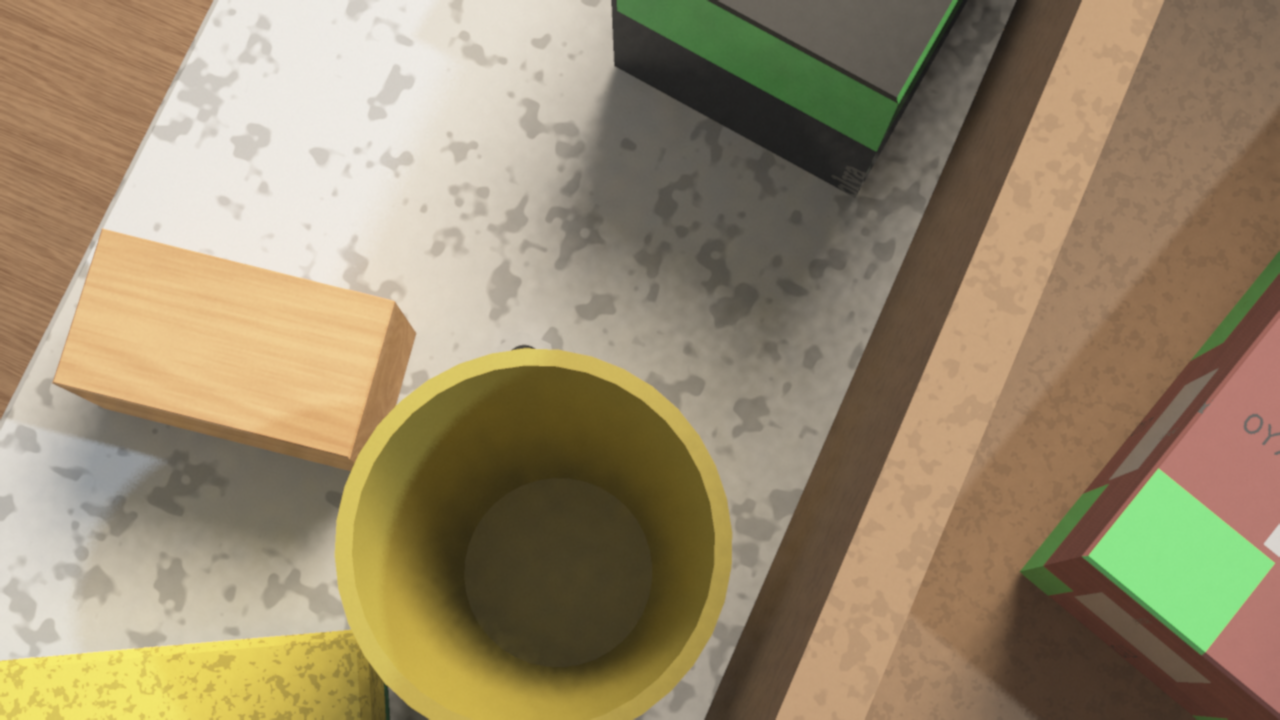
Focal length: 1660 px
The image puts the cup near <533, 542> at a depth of 371 millimetres.
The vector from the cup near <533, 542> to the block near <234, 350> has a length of 78 millimetres.
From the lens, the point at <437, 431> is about 306 millimetres away.
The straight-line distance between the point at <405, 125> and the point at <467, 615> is 117 millimetres.
